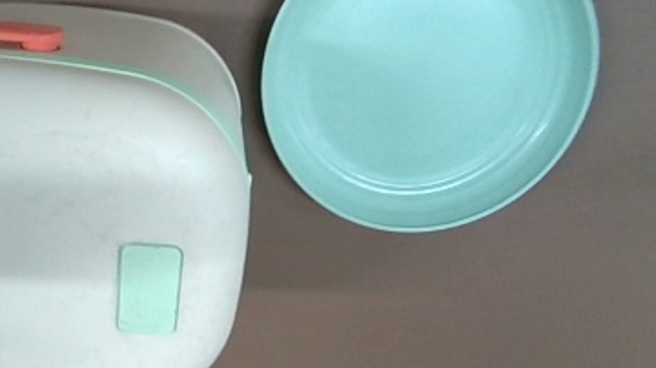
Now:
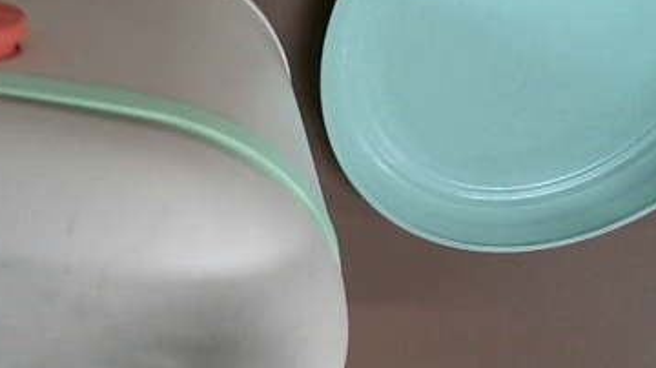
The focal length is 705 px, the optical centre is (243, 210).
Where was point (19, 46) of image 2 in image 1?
[59, 46]
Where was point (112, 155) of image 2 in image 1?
[110, 83]
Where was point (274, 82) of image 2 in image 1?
[215, 78]
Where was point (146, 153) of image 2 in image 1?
[128, 83]
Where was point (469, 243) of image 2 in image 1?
[388, 225]
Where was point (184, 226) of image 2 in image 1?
[147, 116]
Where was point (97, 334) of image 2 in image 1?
[102, 177]
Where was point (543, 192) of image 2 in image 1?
[442, 186]
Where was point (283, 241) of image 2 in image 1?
[202, 129]
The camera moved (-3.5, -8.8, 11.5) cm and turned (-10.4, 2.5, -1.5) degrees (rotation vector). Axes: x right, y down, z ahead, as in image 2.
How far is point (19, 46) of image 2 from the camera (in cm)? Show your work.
Same point in image 1: (59, 46)
Lens distortion: small
Corrected for the turn = (59, 46) rotated by (10.4, -2.5, 1.5) degrees = (19, -105)
Disparity in y = -105 - 46 = -151 px
Pixels from centre = -105 - 210 = -315 px
Depth = (focal length * move down - pixels from centre * move ahead) / disparity = (705 * (-8.8) - (-315) * 11.5) / (-151) = (-6204 - (-3622.5)) / (-151) = -2581.5 / (-151) = 17.1 cm
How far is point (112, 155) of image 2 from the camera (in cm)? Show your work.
Same point in image 1: (110, 83)
Lens distortion: small
Corrected for the turn = (110, 83) rotated by (10.4, -2.5, 1.5) degrees = (75, -61)
Disparity in y = -61 - 155 = -216 px
Pixels from centre = -61 - 210 = -271 px
Depth = (focal length * move down - pixels from centre * move ahead) / disparity = (705 * (-8.8) - (-271) * 11.5) / (-216) = (-6204 - (-3116.5)) / (-216) = -3087.5 / (-216) = 14.3 cm
